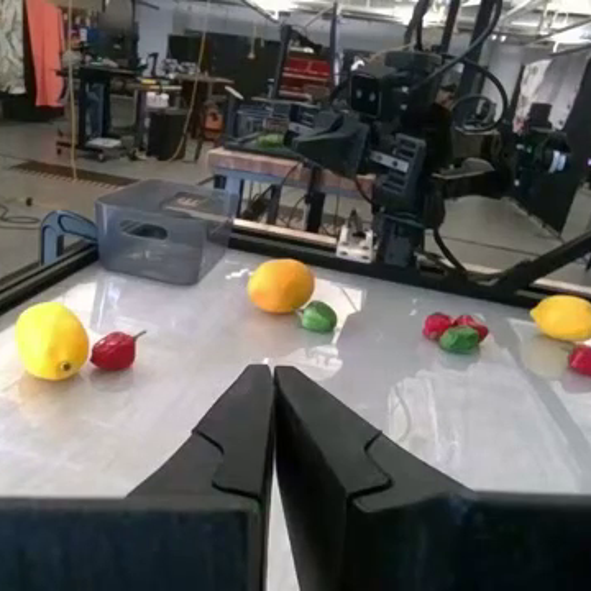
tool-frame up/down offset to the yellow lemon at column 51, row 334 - Down: 99 mm.
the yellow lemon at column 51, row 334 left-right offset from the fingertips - Left: 138 mm.
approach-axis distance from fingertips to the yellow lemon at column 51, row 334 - 255 mm.
